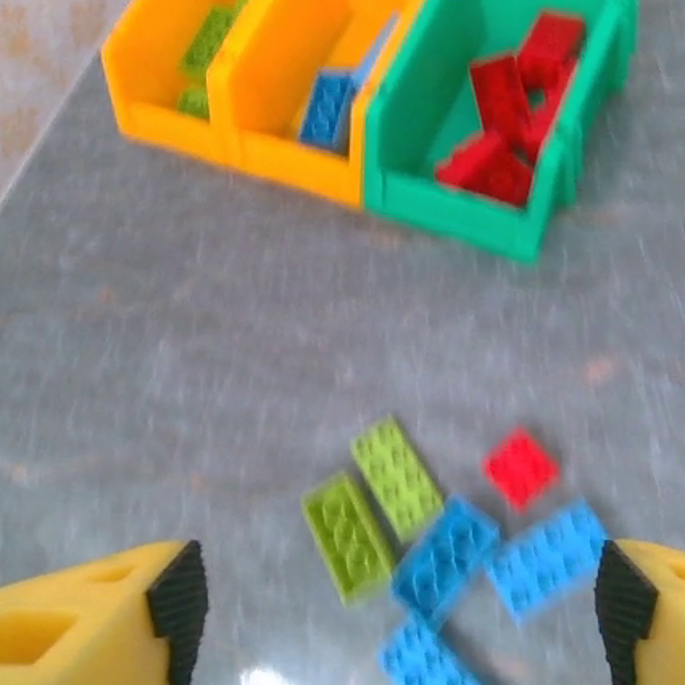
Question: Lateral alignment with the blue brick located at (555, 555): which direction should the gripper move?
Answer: right

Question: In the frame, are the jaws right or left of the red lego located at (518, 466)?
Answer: left

